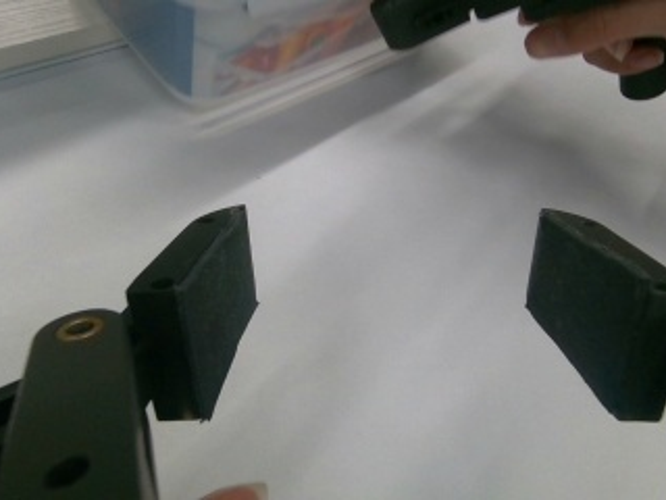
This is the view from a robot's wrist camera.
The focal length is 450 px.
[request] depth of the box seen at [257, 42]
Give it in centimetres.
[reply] 20.7
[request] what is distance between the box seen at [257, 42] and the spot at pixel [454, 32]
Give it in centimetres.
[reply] 16.3
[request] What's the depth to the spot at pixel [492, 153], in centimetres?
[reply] 25.0
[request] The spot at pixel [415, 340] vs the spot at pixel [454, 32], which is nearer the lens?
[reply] spot at pixel [415, 340]
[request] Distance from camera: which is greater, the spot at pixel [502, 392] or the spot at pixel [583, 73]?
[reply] spot at pixel [583, 73]
